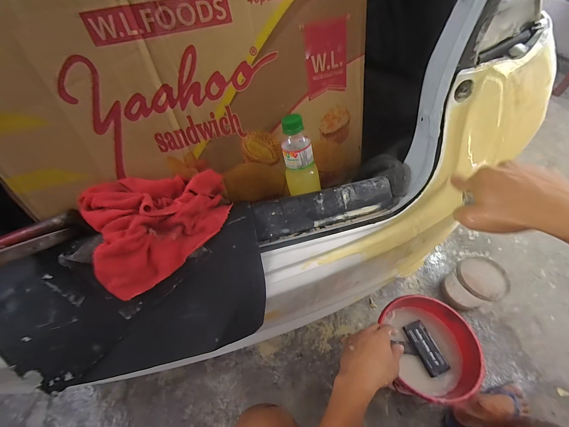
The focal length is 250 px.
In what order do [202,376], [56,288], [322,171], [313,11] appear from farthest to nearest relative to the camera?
[202,376] → [322,171] → [313,11] → [56,288]

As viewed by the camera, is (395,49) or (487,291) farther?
(487,291)

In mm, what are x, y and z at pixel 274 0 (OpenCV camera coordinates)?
(-13, -260, 306)

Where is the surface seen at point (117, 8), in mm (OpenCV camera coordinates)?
(-172, -211, 258)

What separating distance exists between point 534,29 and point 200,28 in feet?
1.769

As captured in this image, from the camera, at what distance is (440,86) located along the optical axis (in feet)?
1.180

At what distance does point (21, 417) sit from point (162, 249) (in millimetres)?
1122

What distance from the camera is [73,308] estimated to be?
0.283 m

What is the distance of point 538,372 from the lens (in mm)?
854

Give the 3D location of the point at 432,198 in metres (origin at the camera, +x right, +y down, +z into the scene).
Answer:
(0.227, -0.023, 0.382)

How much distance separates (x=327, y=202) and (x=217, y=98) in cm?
21.1

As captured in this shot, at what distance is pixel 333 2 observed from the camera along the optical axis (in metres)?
0.332

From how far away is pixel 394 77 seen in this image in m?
0.627

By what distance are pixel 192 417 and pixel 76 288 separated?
2.443 feet

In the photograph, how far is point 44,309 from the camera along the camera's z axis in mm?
279

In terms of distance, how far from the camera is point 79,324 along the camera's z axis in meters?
0.309

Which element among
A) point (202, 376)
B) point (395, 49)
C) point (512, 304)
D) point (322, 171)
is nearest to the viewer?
point (322, 171)

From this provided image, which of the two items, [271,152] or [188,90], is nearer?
[188,90]

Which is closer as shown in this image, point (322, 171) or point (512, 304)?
point (322, 171)

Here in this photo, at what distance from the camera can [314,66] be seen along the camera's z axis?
1.195 ft

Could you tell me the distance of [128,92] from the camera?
297mm

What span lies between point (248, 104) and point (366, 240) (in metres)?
0.259

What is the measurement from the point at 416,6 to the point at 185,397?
1367mm
